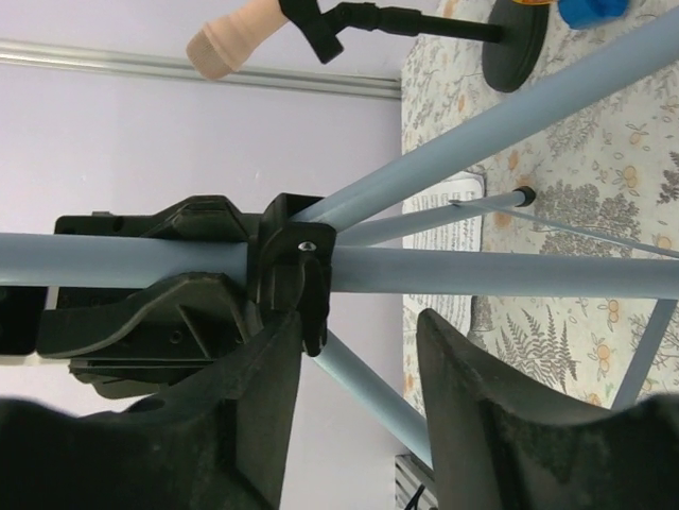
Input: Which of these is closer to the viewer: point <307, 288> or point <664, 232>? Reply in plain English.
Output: Comparing point <307, 288> with point <664, 232>, the nearer to the camera is point <307, 288>.
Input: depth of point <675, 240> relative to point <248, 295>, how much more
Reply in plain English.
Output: Along the depth axis, point <675, 240> lies beyond point <248, 295> by 4.0 in.
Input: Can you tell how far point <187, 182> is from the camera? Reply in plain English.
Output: The range from the camera to point <187, 182> is 34.0 in.
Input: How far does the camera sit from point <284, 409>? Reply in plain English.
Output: From the viewpoint of this photo, point <284, 409> is 4.2 in away.
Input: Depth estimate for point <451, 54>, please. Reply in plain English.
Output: Relative to the camera, point <451, 54> sits at a depth of 25.7 in.
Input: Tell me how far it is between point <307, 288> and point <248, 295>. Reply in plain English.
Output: The actual distance between point <307, 288> and point <248, 295> is close to 1.2 in.
